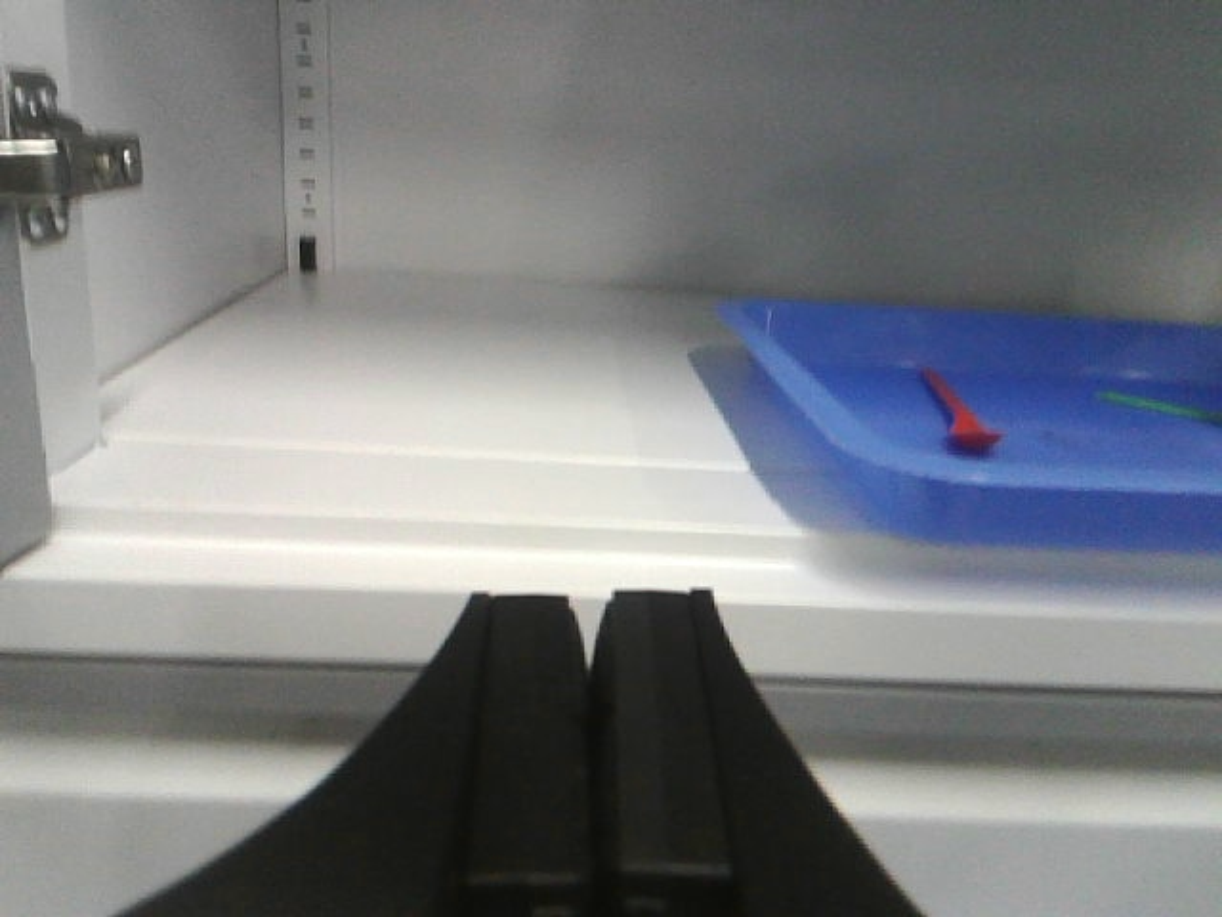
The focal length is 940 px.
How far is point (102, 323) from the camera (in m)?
0.36
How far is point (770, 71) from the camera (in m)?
0.63
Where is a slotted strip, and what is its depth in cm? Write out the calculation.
Location: (304, 132)
Edge pixels: (283, 136), (331, 135)
Size in the image = √((331 - 283)² + (136 - 135)²) = 48 px
Physical size ≈ 3.0 cm
Depth = focal length × physical size / size in the image = 940 × 3.0 / 48 = 58.8 cm
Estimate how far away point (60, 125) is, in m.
0.25
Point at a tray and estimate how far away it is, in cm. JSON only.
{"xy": [995, 490], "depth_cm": 24.8}
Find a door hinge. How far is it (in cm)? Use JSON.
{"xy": [46, 161], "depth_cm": 23.2}
